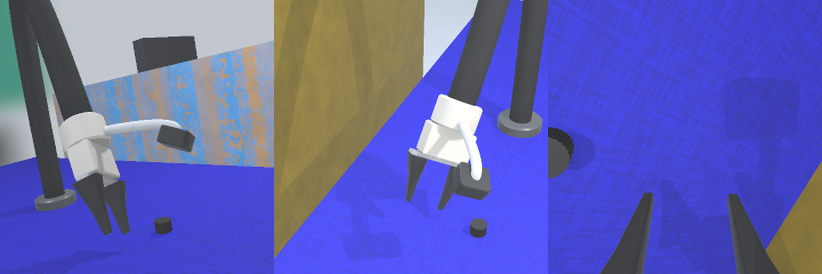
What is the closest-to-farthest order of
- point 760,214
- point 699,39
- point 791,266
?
point 699,39, point 760,214, point 791,266

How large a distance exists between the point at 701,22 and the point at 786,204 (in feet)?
0.718

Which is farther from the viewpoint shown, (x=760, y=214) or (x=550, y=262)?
(x=760, y=214)

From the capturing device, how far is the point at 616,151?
131 mm

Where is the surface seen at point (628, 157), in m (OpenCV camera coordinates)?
(-0.041, 0.015, 0.136)

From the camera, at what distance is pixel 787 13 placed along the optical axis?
0.146 meters

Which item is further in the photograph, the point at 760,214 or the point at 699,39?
the point at 760,214

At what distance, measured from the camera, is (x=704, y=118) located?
149mm

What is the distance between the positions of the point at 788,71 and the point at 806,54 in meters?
0.022

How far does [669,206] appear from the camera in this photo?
0.537ft

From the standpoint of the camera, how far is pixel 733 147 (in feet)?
0.556

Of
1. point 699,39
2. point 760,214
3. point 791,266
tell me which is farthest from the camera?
point 791,266

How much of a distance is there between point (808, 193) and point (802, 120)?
0.352 m

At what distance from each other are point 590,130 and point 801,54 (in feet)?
0.586

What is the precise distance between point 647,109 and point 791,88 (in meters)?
0.132

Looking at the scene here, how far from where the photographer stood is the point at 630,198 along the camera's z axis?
14.7 cm

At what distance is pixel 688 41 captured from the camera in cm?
12.5

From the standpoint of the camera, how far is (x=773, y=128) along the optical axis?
18.0 cm

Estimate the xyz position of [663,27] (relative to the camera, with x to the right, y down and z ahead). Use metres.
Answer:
(-0.014, -0.067, 0.117)

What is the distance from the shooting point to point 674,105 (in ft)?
0.446

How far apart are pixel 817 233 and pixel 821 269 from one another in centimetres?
6.6

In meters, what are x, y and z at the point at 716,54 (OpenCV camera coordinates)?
(0.022, -0.059, 0.135)
